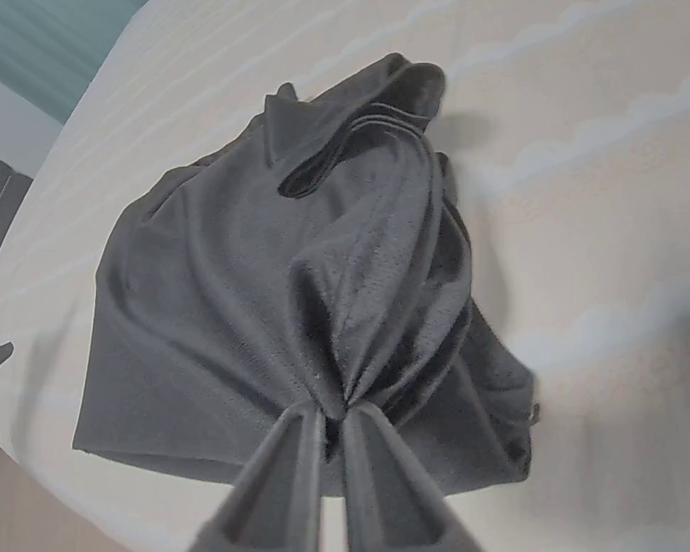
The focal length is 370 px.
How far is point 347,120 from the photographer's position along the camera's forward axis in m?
0.150

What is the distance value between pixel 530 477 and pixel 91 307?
0.362 m

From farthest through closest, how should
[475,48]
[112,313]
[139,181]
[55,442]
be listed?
[139,181] → [55,442] → [112,313] → [475,48]

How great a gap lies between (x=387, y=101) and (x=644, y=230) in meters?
0.115

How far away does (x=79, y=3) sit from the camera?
1.217 m

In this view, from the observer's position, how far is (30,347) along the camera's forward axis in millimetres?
367

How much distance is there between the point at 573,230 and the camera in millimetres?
129

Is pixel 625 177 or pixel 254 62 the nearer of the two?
pixel 625 177

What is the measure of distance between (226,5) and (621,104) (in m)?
0.545

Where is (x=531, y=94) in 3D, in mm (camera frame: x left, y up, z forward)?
(-92, 85, 154)

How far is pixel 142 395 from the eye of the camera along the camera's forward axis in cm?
20.3

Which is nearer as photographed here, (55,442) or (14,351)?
(55,442)

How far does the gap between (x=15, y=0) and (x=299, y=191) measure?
2.300 m

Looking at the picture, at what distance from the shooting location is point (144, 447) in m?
0.188

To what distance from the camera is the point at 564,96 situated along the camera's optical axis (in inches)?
5.69

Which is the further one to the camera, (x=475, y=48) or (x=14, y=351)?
(x=14, y=351)

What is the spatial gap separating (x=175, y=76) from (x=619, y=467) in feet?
1.841

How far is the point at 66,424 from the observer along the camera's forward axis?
0.264 m

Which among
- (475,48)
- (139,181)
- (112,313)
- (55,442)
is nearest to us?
(475,48)

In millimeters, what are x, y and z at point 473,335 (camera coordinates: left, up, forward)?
(-46, -22, 131)

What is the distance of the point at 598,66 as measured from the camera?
13.8 centimetres

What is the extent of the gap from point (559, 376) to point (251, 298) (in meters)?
0.129

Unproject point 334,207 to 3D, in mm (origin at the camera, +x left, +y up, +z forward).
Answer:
(5, 31, 166)
